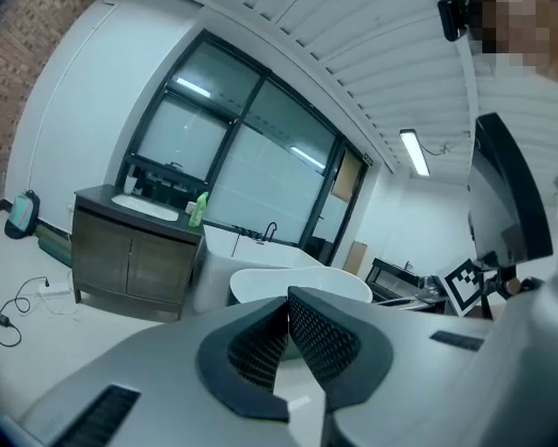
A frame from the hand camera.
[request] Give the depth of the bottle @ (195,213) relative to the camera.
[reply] 0.935m
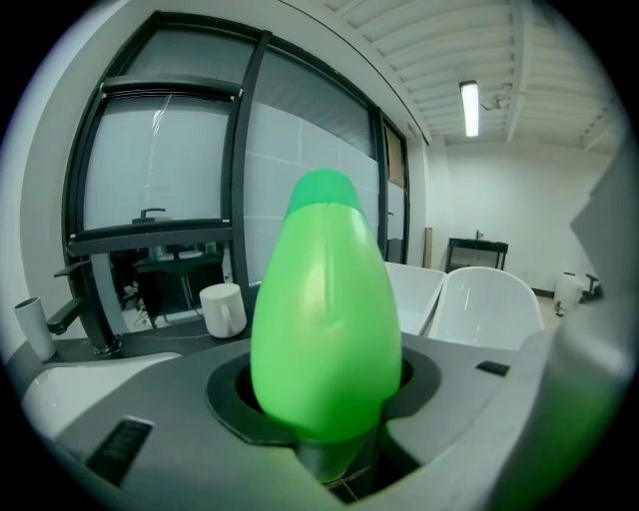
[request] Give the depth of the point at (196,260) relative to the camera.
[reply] 0.656m
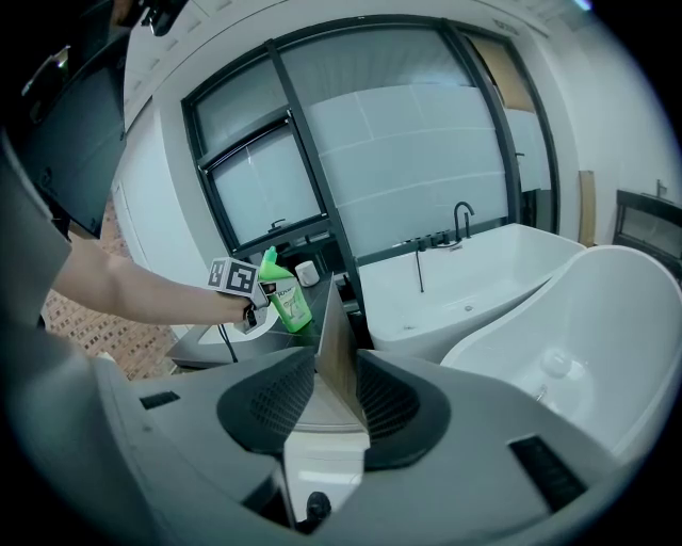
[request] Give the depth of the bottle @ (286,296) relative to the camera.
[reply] 0.396m
